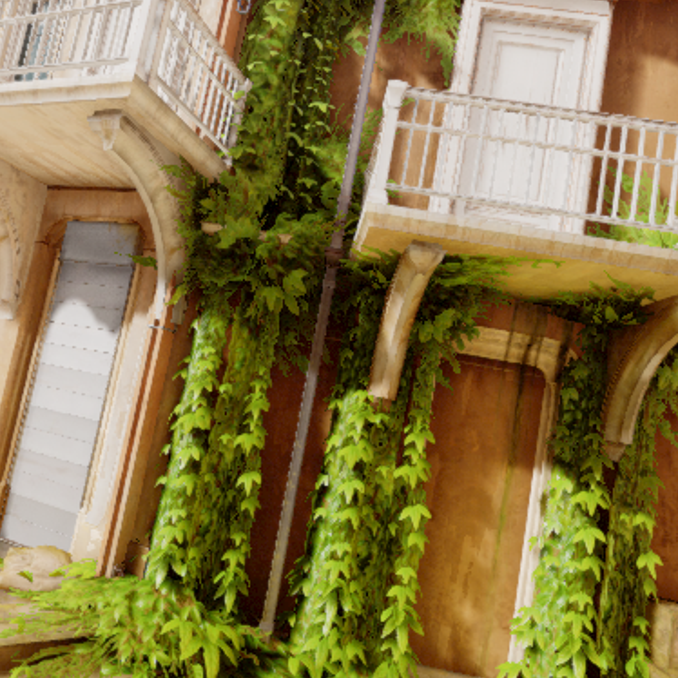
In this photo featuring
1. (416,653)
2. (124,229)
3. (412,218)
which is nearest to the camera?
(412,218)

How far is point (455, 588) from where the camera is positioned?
6.40 meters

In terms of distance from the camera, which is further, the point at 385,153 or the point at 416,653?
the point at 416,653

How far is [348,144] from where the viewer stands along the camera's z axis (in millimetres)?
6734

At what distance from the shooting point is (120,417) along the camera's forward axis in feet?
20.8

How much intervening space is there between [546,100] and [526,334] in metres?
2.80

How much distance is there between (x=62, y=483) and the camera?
663 cm

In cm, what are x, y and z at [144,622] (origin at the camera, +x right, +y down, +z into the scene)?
(-178, 257, 504)

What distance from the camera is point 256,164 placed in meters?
6.46

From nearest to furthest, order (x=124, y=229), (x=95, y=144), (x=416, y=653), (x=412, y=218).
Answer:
(x=412, y=218), (x=95, y=144), (x=416, y=653), (x=124, y=229)

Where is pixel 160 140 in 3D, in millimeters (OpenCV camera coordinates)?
(-1754, -1931, 5448)

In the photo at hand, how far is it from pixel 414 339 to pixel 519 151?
2649mm

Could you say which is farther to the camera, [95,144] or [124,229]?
[124,229]

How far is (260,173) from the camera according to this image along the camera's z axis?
21.2 feet

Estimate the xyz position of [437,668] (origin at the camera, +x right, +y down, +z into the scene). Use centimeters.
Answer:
(99, 344, 628)

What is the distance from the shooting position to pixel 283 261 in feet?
20.4

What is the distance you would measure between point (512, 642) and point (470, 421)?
7.52 feet

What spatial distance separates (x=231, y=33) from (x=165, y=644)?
645 cm

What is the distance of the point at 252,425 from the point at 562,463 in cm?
321

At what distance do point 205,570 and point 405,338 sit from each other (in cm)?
311

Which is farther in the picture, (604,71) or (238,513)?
(604,71)

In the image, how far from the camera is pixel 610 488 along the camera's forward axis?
249 inches

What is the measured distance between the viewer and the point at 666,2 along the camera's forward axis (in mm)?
7484
